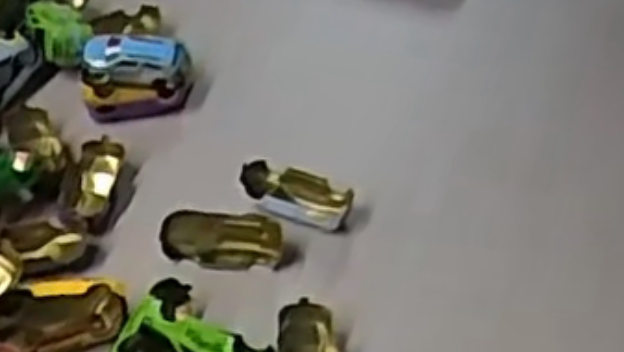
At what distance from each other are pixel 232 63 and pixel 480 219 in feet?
0.619

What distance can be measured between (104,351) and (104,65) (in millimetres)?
211

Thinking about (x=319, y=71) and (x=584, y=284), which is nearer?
(x=584, y=284)

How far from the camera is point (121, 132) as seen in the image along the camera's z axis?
2.258ft

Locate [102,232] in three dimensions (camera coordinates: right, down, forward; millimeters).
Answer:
(-116, 31, 621)

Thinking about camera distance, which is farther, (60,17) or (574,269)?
(60,17)

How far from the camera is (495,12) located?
0.765m

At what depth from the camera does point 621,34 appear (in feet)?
2.409

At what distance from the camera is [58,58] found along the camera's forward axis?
709 millimetres

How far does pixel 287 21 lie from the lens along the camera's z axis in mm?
759

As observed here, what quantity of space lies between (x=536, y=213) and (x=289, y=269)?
156mm

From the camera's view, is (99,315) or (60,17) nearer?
(99,315)

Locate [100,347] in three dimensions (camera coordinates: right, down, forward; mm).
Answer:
(-104, 84, 548)

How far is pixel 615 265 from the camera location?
2.076 ft

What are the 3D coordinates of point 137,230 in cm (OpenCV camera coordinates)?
(-9.5, 3.0, 60.9)

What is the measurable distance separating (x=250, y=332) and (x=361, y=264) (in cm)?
7.2

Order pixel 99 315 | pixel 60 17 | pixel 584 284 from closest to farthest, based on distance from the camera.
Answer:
1. pixel 99 315
2. pixel 584 284
3. pixel 60 17

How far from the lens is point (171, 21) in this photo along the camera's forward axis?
2.488 ft

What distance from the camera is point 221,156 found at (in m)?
0.668

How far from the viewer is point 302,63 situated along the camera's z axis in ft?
2.403

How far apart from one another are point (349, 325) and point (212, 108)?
0.627ft

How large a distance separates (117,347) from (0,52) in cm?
24.6

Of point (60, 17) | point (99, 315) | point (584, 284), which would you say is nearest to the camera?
point (99, 315)
